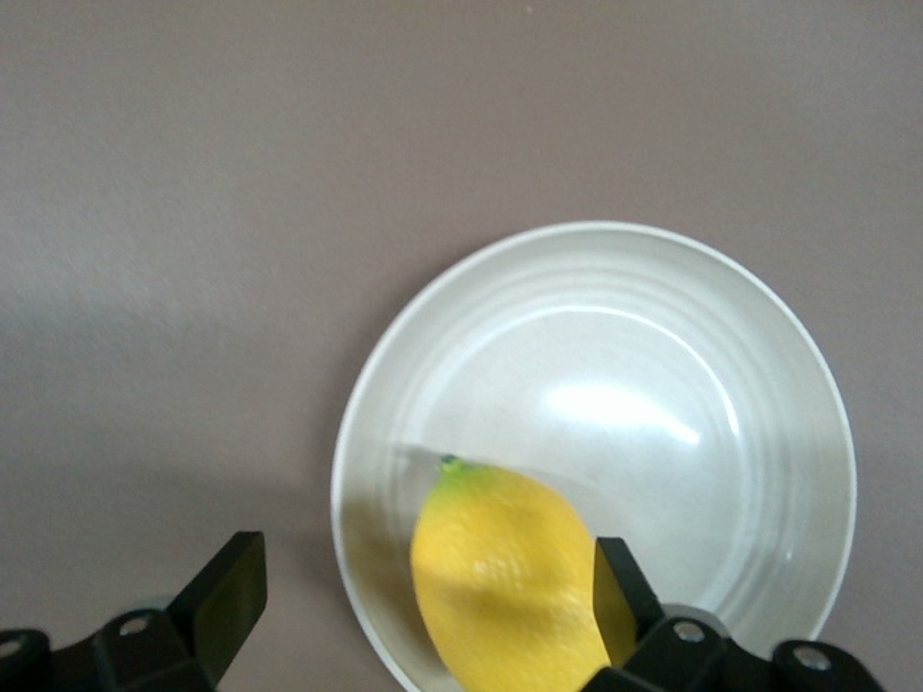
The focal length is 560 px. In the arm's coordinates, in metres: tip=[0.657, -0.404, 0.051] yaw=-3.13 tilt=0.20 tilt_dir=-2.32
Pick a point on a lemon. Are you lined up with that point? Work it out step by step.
Lemon: at (505, 584)
Where the gripper would land: (429, 556)
Offset right in the picture ~ 0.021 m
Offset up in the picture ~ -0.005 m
Picture right, in the arm's axes = (cos(yaw), sin(yaw)) = (cos(-3.13), sin(-3.13)) = (-1.000, -0.012)
Picture up, in the arm's axes = (-sin(yaw), cos(yaw)) = (0.012, -1.000)
Move = offset right * picture right + offset up * picture up = 0.021 * (-1.000, -0.012) + (-0.005) * (0.012, -1.000) = (-0.021, 0.005) m
New position = tip + move = (0.657, -0.404) + (-0.021, 0.005) = (0.636, -0.399) m
Distance to move = sqrt((-0.021)**2 + 0.005**2) = 0.022 m
Lined up (within 0.02 m)? 0.022 >= 0.02, so no
